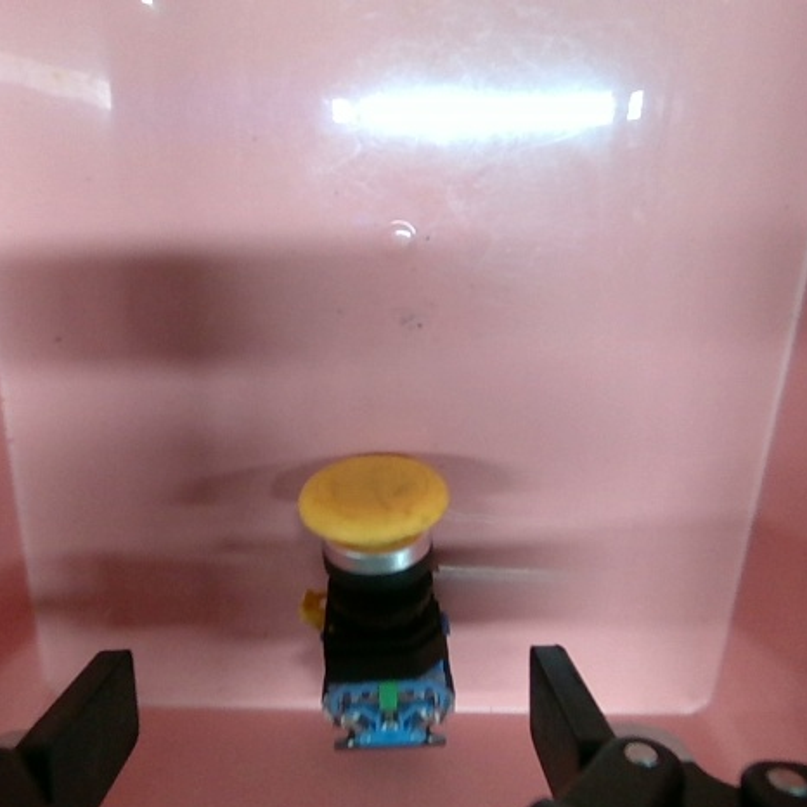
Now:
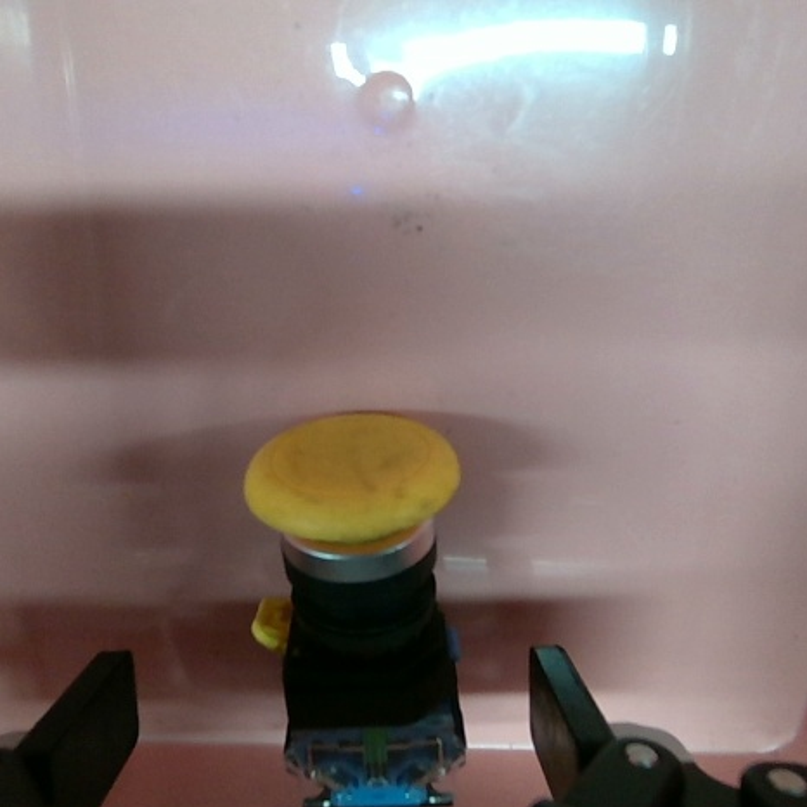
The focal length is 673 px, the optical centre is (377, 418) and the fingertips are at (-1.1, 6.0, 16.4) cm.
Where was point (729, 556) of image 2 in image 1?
[651, 557]
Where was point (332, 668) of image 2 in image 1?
[358, 638]
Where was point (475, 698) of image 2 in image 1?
[463, 670]
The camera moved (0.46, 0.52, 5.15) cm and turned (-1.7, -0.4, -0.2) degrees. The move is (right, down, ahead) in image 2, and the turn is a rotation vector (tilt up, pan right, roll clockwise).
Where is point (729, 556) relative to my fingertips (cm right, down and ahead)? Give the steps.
In image 1: (651, 557)
Lens distortion: small
Without the rotation = (651, 557) rotated by (1.7, 0.4, 0.2) degrees = (654, 538)
Parallax in x = 654 - 729 = -75 px
Pixels from centre = 654 - 377 = 277 px
Depth = (focal length * move right - pixels from centre * move ahead) / parallax = (673 * 0.46 - 277 * 5.15) / (-75) = (309.58 - 1426.55) / (-75) = -1116.97 / (-75) = 14.9 cm
Right of the camera = (x - centre x) * depth / focal length = (729 - 377) * 14.9 / 673 = 7.8 cm
Down from the camera = (y - centre y) * depth / focal length = (556 - 418) * 14.9 / 673 = 3.1 cm
From the fingertips = (right, down, depth) - fingertips = (7.8, 3.1, 14.9) - (-1.1, 6.0, 16.4) = (8.9, -2.9, -1.5) cm
Between the fingers? no
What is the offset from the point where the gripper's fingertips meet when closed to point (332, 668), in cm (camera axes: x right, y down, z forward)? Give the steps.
In image 1: (358, 638)
Lens distortion: small
Without the rotation = (358, 638) rotated by (1.7, 0.4, 0.2) degrees = (362, 616)
Parallax in y = 616 - 668 = -52 px
Pixels from centre = 616 - 418 = 198 px
Depth = (focal length * move down - pixels from centre * move ahead) / parallax = (673 * 0.52 - 198 * 5.15) / (-52) = (349.96 - 1019.7) / (-52) = -669.74 / (-52) = 12.9 cm
Right of the camera = (x - centre x) * depth / focal length = (332 - 377) * 12.9 / 673 = -0.9 cm
Down from the camera = (y - centre y) * depth / focal length = (668 - 418) * 12.9 / 673 = 4.8 cm
From the fingertips = (right, down, depth) - fingertips = (-0.9, 4.8, 12.9) - (-1.1, 6.0, 16.4) = (0.2, -1.2, -3.5) cm
Between the fingers? maybe
